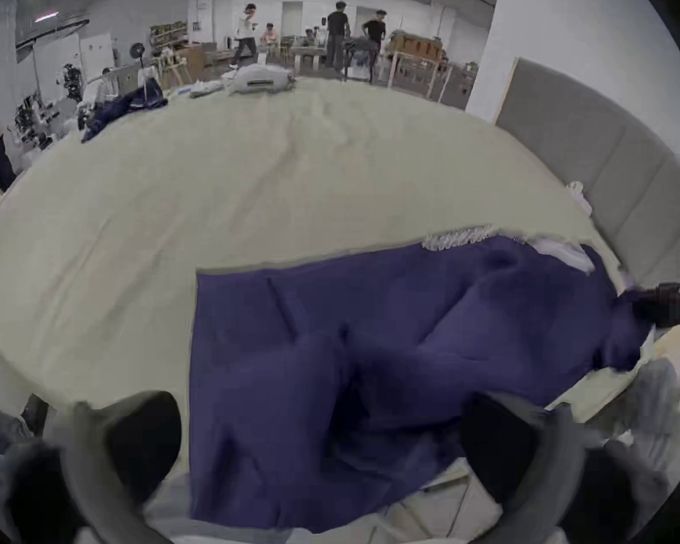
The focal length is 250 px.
Operator: For this image, determine the depth of the spot at (353, 156). No need to be exact. Say it as you would aloud.
Robot: Fourteen inches.
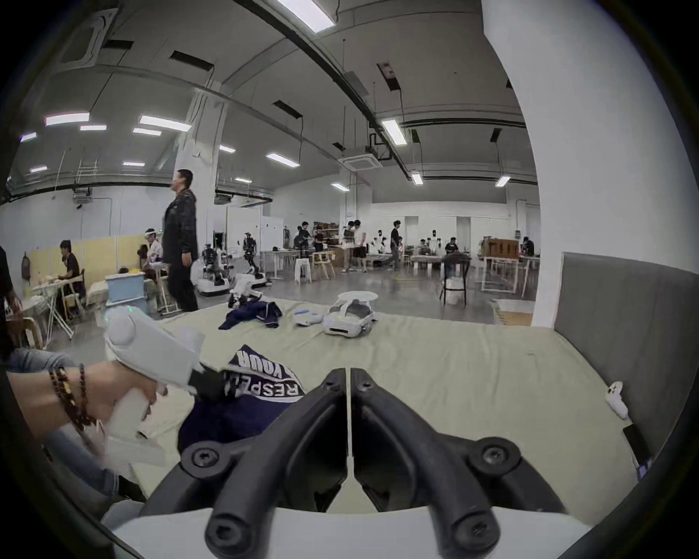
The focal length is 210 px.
Operator: For this image, determine the depth of the spot at (308, 280). No need to be exact. Say it as you would aloud.
Robot: One hundred ninety-one inches.
